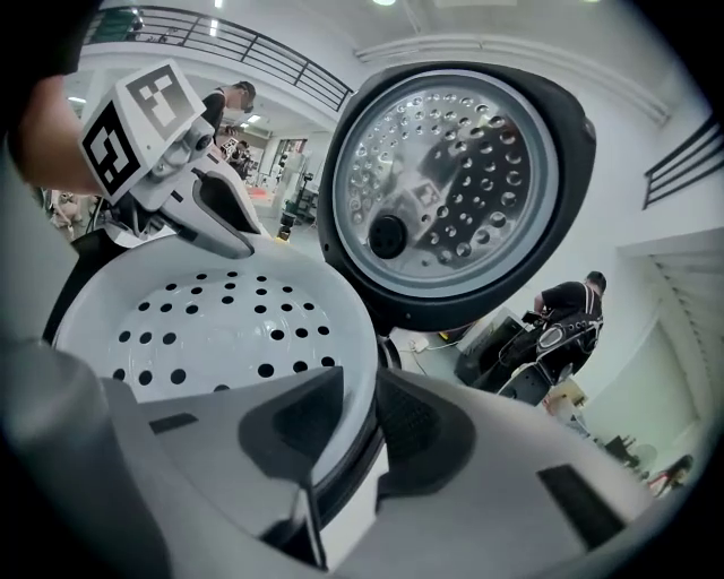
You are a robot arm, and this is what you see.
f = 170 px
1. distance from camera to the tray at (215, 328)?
Approximately 11.3 cm
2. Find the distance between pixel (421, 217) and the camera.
Approximately 14.7 cm
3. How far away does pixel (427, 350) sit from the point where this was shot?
Approximately 178.5 cm
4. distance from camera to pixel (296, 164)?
Approximately 381.2 cm
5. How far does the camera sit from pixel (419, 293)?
Approximately 14.8 cm
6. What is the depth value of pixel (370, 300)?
Approximately 18.0 cm
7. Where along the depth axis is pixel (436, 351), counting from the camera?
Approximately 183.4 cm
